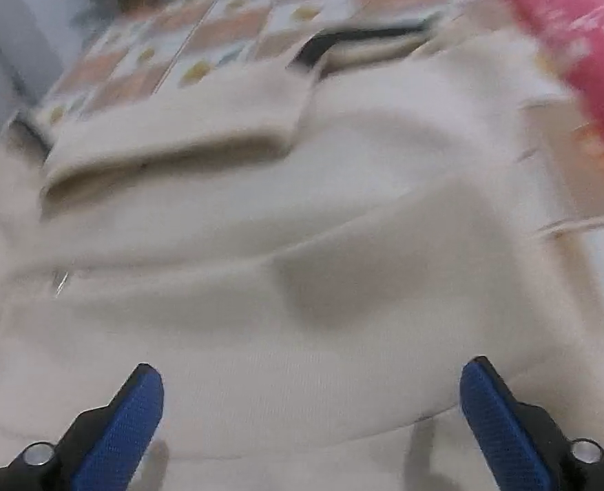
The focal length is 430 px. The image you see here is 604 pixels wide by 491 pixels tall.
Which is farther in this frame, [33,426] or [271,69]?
[271,69]

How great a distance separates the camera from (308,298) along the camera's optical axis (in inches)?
7.56

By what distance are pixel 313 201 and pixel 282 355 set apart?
0.238ft

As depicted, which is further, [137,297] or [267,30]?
[267,30]

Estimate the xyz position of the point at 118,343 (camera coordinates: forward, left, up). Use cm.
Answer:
(19.9, 9.4, -5.0)

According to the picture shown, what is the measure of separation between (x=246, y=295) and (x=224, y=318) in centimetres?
1.5

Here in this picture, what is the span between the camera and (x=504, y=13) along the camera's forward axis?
332 millimetres

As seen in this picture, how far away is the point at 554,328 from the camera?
0.13 m

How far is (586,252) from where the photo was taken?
0.17 m

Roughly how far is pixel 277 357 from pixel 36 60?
2.12 metres

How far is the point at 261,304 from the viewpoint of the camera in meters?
0.20

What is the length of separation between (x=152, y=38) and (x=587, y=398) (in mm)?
633

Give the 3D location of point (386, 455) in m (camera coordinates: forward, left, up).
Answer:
(0.143, -0.031, -0.078)

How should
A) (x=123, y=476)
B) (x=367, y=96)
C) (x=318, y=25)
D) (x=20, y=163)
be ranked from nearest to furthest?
(x=123, y=476), (x=367, y=96), (x=20, y=163), (x=318, y=25)

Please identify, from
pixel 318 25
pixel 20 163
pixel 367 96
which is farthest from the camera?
pixel 318 25

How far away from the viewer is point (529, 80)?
0.25 metres

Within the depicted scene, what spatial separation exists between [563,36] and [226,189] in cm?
30.1

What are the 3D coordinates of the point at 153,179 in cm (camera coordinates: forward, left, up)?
(27.2, 10.0, 4.5)

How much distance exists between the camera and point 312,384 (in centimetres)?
16.8

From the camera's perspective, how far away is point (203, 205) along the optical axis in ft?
0.76

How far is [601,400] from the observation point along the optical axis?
4.38 inches

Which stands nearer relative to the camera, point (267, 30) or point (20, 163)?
point (20, 163)

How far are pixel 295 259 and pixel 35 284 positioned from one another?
178mm
